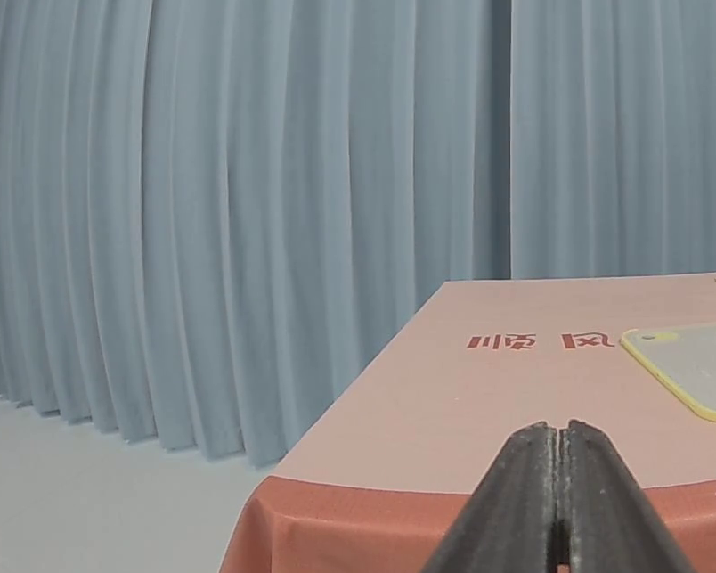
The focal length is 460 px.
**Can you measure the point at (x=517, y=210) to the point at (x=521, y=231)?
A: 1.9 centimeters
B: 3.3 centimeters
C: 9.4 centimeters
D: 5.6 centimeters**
D: 5.6 centimeters

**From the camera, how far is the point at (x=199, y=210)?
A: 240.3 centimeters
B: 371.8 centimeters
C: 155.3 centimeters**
C: 155.3 centimeters

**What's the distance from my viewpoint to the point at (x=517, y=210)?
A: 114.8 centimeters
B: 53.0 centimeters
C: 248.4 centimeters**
A: 114.8 centimeters

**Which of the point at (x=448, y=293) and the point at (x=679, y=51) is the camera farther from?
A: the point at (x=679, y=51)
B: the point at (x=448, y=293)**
A: the point at (x=679, y=51)

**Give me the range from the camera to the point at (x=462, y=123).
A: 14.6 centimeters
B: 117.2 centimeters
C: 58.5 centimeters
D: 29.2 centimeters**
B: 117.2 centimeters

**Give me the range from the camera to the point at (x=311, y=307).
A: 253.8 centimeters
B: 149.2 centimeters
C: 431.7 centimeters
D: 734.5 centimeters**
B: 149.2 centimeters

